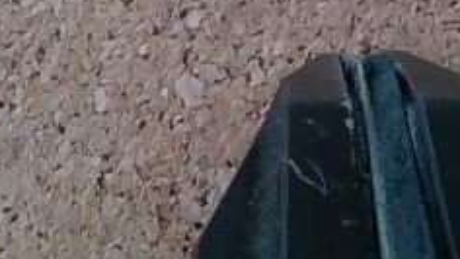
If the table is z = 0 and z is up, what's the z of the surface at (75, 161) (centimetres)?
0.0
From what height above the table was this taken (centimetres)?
10.2
